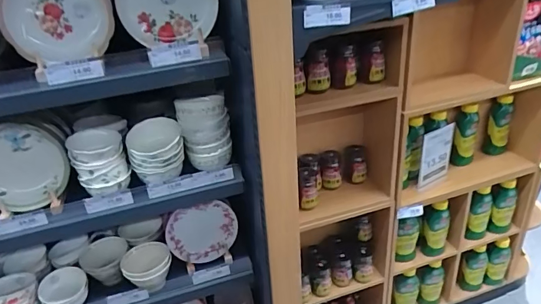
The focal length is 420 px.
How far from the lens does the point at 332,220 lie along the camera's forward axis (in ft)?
4.402

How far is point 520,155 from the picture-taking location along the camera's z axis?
1663 mm

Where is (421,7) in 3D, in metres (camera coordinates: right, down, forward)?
(0.341, -0.327, 0.942)

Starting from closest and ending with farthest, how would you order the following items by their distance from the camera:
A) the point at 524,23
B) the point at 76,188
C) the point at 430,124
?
the point at 76,188 → the point at 524,23 → the point at 430,124

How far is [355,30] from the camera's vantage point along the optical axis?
3.438 ft

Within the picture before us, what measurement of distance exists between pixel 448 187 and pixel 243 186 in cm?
85.4

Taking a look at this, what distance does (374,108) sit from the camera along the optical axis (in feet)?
4.236

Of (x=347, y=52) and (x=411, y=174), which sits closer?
(x=347, y=52)

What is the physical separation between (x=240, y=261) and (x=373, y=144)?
1.894 ft

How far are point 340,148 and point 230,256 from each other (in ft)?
1.785

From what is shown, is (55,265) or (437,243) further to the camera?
(437,243)

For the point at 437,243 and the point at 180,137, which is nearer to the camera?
the point at 180,137

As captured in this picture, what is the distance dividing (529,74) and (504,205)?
0.563 metres

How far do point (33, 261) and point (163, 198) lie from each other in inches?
19.77

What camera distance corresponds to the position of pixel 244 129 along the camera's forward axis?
1235 millimetres

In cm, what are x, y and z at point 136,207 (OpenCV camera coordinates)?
(-32.2, 13.2, 100.2)

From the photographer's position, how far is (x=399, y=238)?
1.600 meters

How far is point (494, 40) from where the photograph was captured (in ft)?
4.580

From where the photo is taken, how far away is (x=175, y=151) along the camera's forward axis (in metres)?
0.988

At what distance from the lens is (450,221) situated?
5.161 feet

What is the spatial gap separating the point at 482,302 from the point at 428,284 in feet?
1.218

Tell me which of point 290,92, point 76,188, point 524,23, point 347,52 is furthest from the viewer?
point 524,23

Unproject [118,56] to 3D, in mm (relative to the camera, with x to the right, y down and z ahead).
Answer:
(-332, -208, 908)
